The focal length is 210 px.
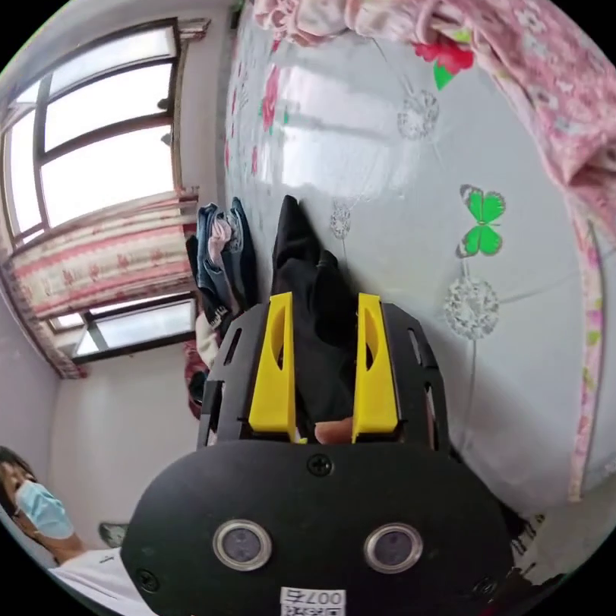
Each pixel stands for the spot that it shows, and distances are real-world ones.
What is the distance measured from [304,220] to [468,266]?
0.665 feet

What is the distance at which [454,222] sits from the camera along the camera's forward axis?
0.307ft

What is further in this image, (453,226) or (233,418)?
(453,226)

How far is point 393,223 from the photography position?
136 millimetres

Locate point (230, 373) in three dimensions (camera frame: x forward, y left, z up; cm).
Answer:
(7.8, 3.0, -2.5)

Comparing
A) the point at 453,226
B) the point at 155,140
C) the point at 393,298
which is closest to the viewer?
the point at 453,226

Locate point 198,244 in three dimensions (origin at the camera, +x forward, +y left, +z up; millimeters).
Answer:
(624, 357, 202)

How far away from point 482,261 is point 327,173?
17.5cm

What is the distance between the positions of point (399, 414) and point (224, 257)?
0.64m

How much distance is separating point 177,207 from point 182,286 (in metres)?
0.73

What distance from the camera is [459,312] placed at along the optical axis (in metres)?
0.10

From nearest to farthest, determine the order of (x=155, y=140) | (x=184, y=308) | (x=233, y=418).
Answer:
1. (x=233, y=418)
2. (x=155, y=140)
3. (x=184, y=308)

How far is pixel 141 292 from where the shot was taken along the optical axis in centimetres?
166.9

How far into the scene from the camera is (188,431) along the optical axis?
1603 mm

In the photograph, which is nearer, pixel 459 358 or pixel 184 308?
pixel 459 358

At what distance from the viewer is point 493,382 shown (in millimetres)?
84

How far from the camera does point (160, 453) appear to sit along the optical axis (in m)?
1.38

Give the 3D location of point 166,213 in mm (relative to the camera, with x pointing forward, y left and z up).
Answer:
(1460, 1192, 777)

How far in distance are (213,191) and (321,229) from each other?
178.0 centimetres

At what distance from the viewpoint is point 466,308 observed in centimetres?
9.8

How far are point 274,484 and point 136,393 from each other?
252.0cm

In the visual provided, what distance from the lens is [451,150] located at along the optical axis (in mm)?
80
